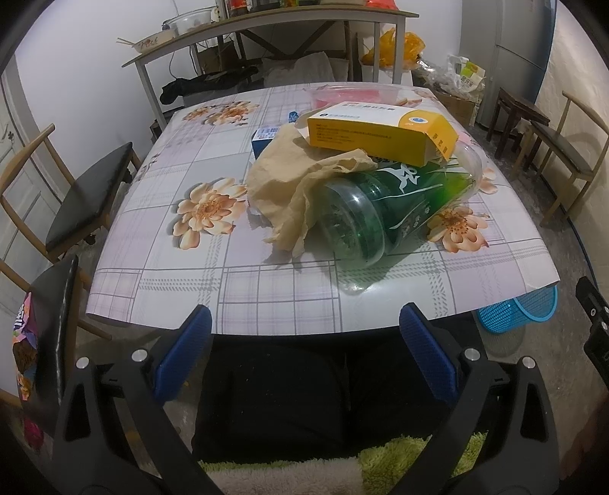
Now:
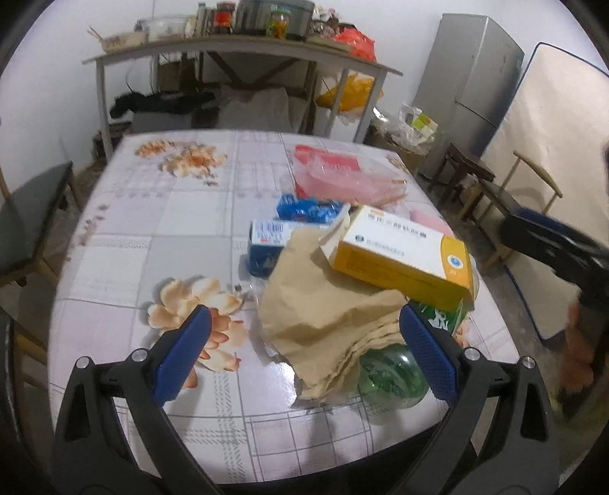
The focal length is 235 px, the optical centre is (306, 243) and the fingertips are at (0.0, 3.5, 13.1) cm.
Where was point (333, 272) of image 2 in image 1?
[311, 148]
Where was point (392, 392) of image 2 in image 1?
[351, 245]
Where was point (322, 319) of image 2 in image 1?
[290, 176]
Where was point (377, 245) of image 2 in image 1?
[338, 116]
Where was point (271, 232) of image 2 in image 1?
[269, 132]
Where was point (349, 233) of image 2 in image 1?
[317, 114]
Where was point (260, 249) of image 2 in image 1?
[258, 144]
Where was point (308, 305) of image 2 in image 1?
[283, 170]
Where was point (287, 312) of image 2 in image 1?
[264, 174]
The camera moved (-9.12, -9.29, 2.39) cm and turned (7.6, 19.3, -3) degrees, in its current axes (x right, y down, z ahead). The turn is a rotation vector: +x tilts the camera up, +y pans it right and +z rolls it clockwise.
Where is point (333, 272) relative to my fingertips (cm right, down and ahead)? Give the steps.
In image 1: (311, 148)
Lens distortion: small
Corrected for the turn = (311, 148) rotated by (-7.6, -19.3, 3) degrees = (235, 178)
Parallax in x = 235 - 333 = -98 px
Pixels from centre = 235 - 306 = -71 px
Depth = (focal length * move right - pixels from centre * move ahead) / parallax = (235 * (-9.12) - (-71) * 2.39) / (-98) = (-2143.2 - (-169.69)) / (-98) = -1973.51 / (-98) = 20.1 cm
Right of the camera = (x - centre x) * depth / focal length = (333 - 306) * 20.1 / 235 = 2.3 cm
Down from the camera = (y - centre y) * depth / focal length = (272 - 243) * 20.1 / 235 = 2.5 cm
From the fingertips = (right, down, depth) - fingertips = (2.3, 2.5, 20.1) - (0.0, 3.5, 13.1) = (2.3, -1.0, 7.0) cm
Between the fingers? no
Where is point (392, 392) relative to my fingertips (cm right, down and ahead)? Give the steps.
In image 1: (351, 245)
Lens distortion: too large to triangulate
Estimated depth: about 13.7 cm
Right of the camera: about 6.3 cm
Down from the camera: about 10.9 cm
From the fingertips = (right, down, depth) - fingertips = (6.3, 10.9, 13.7) - (0.0, 3.5, 13.1) = (6.3, 7.4, 0.6) cm
Between the fingers? no
